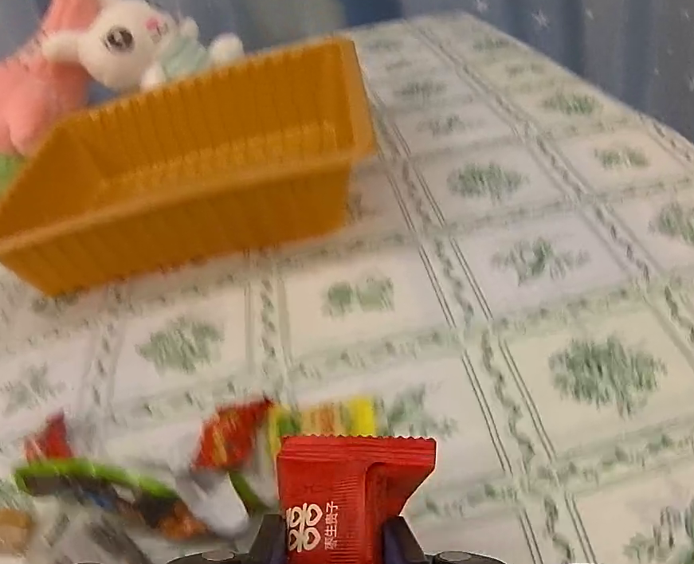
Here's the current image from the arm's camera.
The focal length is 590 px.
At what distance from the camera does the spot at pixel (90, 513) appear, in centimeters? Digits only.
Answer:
21
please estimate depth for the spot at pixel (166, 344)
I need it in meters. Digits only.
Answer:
0.31
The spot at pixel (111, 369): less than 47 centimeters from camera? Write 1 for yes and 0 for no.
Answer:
1
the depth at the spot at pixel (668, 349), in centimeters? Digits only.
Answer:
24
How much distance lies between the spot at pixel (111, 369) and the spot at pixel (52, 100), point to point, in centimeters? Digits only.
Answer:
33
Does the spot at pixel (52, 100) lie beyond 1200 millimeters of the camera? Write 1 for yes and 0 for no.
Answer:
0
